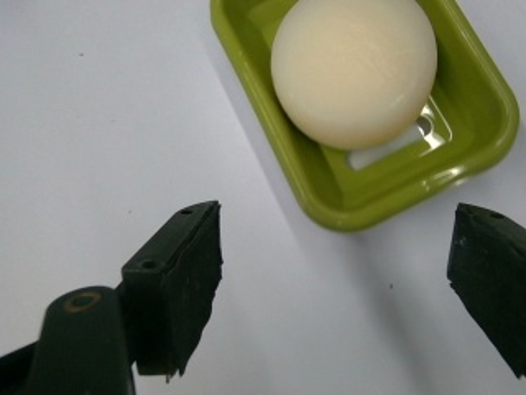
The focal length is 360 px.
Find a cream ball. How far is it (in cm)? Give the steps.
Location: (352, 45)
Edge pixels: (272, 74), (434, 74)
Apparent size = 434 - 272 = 162 px
Real size ≈ 6.6 cm
Depth = focal length · real size / apparent size = 360 · 6.6 / 162 = 14.7 cm
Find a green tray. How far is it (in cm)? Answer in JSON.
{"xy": [347, 196], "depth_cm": 16.4}
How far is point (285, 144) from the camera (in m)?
0.14
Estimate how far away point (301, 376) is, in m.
0.17
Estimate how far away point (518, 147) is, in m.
0.17
